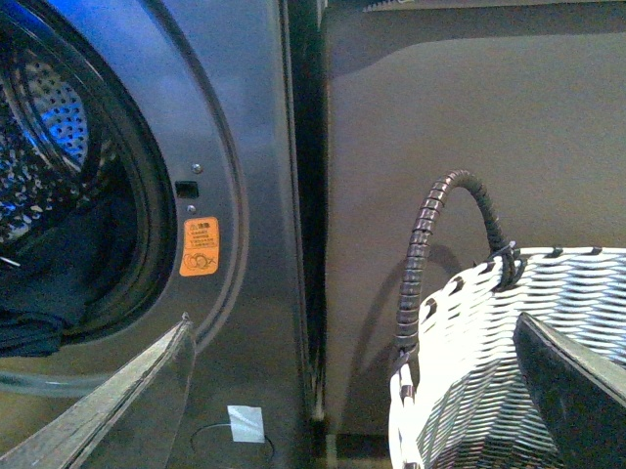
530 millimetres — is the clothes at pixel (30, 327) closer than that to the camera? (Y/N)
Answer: Y.
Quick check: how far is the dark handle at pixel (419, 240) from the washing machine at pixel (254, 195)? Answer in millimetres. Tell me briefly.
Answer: Around 157 millimetres.
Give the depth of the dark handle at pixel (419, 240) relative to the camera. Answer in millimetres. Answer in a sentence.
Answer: The dark handle at pixel (419, 240) sits about 202 millimetres away.
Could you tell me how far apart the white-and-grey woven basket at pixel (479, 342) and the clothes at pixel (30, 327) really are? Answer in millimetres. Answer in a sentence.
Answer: It's about 445 millimetres.
